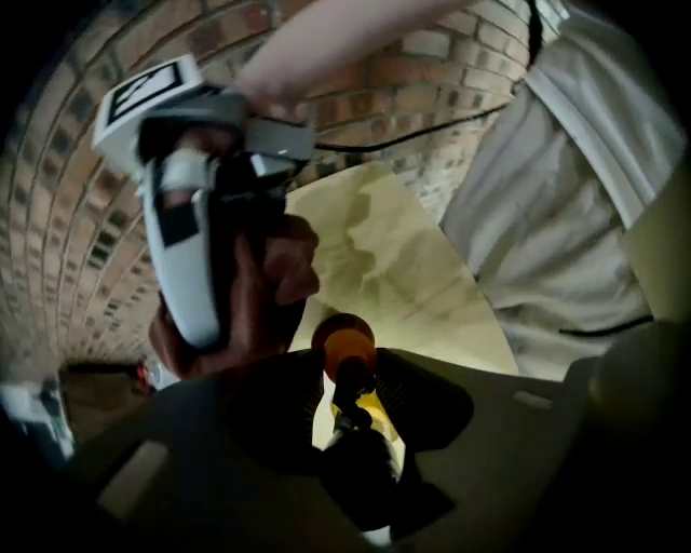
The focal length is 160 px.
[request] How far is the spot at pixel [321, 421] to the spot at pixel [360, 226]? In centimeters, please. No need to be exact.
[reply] 34
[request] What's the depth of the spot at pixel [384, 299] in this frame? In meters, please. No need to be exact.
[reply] 0.25
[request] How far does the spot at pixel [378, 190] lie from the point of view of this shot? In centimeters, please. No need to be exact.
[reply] 32
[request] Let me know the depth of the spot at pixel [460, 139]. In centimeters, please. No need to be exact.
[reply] 38
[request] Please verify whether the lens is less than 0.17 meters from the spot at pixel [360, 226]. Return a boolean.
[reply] False
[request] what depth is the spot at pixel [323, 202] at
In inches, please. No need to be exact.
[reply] 13
